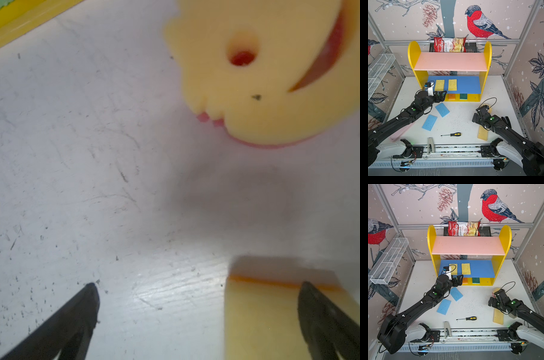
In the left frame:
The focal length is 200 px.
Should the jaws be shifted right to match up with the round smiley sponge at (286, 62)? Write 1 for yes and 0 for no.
1
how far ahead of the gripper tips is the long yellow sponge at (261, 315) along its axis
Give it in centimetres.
Around 1 centimeter.
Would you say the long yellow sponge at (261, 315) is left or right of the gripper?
Right.
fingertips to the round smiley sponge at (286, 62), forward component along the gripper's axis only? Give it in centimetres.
Around 4 centimeters.
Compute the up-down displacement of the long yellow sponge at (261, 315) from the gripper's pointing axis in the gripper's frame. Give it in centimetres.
Down by 3 centimeters.
